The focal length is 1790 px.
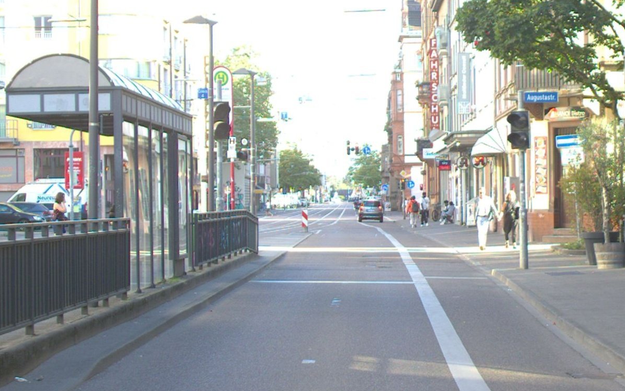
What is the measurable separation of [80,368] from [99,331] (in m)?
1.75

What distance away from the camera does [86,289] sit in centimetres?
1704

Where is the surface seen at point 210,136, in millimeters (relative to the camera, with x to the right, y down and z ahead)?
(-1663, -964, 29285)

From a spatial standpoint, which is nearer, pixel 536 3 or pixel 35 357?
pixel 35 357

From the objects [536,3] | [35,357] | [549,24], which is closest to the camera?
[35,357]

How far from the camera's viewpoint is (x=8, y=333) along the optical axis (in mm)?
13844

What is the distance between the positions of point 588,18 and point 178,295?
70.2 ft

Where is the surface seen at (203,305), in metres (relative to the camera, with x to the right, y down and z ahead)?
(-1.40, 1.42, 23.24)

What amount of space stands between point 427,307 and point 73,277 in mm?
8279

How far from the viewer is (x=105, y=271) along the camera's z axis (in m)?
18.3

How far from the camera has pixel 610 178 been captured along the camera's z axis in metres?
37.8

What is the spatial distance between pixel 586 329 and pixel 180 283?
678cm

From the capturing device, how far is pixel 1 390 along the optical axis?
1284 centimetres

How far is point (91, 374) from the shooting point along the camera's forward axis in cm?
1483

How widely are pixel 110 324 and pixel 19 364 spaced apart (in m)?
4.05

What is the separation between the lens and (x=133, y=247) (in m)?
20.3

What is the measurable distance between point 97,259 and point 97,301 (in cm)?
41

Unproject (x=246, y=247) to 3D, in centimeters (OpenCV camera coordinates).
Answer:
(-129, 100, 3506)

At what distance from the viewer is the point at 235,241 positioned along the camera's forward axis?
32.4 meters

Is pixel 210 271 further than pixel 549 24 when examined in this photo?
No

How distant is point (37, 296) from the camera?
14.8 metres

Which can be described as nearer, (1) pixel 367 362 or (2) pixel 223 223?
(1) pixel 367 362

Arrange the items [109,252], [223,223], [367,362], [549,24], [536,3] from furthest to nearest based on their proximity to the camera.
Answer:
[536,3]
[549,24]
[223,223]
[109,252]
[367,362]
